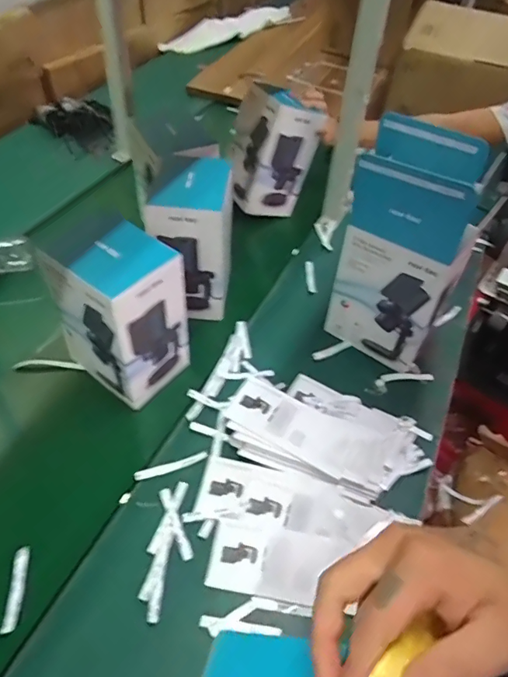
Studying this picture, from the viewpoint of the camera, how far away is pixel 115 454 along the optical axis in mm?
764

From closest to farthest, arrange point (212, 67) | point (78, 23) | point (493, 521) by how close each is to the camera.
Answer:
point (493, 521) < point (78, 23) < point (212, 67)

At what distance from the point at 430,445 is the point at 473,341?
1.481 ft

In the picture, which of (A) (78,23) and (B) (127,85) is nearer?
(B) (127,85)

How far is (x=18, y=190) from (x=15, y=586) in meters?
0.899

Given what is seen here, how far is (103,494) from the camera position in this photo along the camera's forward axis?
74.8 cm

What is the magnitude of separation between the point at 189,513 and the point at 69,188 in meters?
0.882

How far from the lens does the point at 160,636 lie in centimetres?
55.2

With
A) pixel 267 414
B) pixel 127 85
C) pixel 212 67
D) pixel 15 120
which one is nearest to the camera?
pixel 267 414

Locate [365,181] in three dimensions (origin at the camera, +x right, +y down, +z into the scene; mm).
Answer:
(138, -194, 576)

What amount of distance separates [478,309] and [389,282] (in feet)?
1.472

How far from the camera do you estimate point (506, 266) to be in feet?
3.167

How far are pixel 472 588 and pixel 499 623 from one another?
17mm

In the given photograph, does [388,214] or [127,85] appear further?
[127,85]

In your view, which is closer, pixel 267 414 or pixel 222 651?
pixel 222 651

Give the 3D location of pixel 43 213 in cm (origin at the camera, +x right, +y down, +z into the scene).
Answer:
(-52.1, -31.2, 117.8)

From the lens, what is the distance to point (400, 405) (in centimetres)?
75.4

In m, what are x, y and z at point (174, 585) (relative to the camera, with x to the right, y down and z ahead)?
(-0.091, 0.281, 0.584)

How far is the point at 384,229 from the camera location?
63.1 cm

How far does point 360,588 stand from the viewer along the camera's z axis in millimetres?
278

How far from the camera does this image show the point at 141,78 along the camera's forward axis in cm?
163.4

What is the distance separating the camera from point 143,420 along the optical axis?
0.782m

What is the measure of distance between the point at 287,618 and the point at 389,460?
0.784 ft
